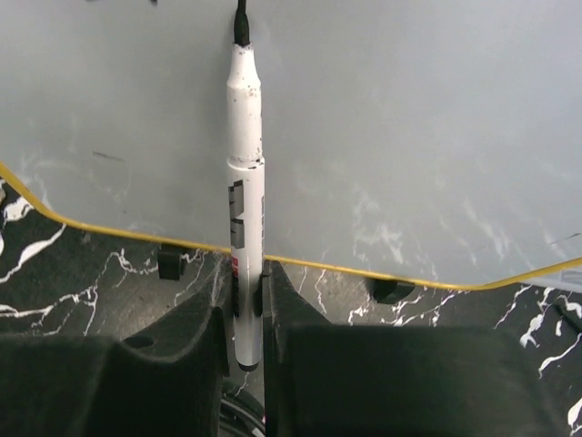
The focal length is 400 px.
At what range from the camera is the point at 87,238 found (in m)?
0.251

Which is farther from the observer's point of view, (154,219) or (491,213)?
(154,219)

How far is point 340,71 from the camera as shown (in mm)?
95

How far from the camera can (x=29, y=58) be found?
0.098 metres

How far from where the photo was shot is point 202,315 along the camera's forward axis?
0.291 ft

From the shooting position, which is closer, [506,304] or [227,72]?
[227,72]

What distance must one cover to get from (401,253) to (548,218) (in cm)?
7.4

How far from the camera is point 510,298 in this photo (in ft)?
0.996

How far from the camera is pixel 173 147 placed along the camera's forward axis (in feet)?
0.435

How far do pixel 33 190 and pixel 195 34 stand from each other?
5.65 inches

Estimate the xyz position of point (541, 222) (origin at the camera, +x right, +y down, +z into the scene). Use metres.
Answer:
(0.101, 0.002, 0.163)

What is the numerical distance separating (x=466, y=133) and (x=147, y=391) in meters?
0.105

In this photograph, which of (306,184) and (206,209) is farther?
(206,209)

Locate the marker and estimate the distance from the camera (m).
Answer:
(245, 136), 0.099 m

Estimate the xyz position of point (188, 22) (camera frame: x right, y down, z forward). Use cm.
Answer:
(-2.2, -4.2, 8.4)

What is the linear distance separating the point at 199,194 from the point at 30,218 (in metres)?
0.151

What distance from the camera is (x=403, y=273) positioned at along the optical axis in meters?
0.252

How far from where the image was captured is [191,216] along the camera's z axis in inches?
7.61
